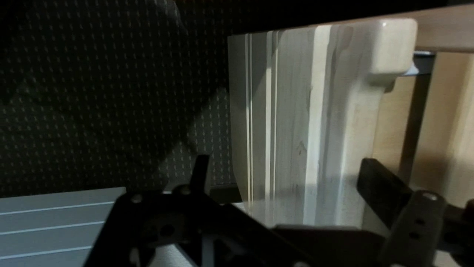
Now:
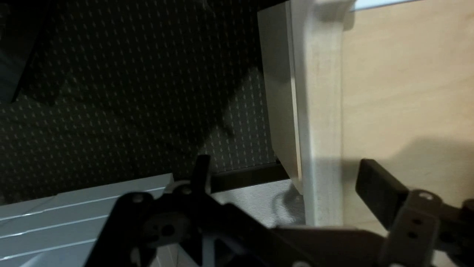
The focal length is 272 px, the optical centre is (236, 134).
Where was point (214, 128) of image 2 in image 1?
[178, 144]
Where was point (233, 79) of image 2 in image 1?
[200, 97]
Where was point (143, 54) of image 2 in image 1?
[111, 62]
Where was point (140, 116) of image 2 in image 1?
[101, 124]
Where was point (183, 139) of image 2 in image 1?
[144, 152]
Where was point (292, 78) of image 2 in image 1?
[247, 107]
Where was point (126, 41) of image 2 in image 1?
[93, 47]
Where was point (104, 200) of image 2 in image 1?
[46, 211]
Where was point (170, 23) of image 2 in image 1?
[141, 35]
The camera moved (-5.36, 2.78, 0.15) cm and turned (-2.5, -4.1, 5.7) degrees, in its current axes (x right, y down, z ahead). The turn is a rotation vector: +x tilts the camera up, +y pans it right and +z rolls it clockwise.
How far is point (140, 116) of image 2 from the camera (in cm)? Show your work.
Match in image 1: (101, 124)
Lens distortion: small
With the camera's turn undone = (101, 124) rotated by (2.5, 4.1, -5.7) degrees = (123, 125)
Parallax in x = 123 - 140 = -17 px
Pixels from centre = 123 - 236 = -113 px
Depth = (focal length × move right - pixels from centre × move ahead) / parallax = (272 × (-5.36) - (-113) × 0.15) / (-17) = (-1457.92 - (-16.95)) / (-17) = -1440.97 / (-17) = 84.8 cm
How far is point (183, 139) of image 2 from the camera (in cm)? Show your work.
Match in image 1: (144, 152)
Lens distortion: small
With the camera's turn undone = (144, 152) rotated by (2.5, 4.1, -5.7) degrees = (167, 148)
Parallax in x = 167 - 183 = -16 px
Pixels from centre = 167 - 236 = -69 px
Depth = (focal length × move right - pixels from centre × move ahead) / parallax = (272 × (-5.36) - (-69) × 0.15) / (-16) = (-1457.92 - (-10.35)) / (-16) = -1447.57 / (-16) = 90.5 cm
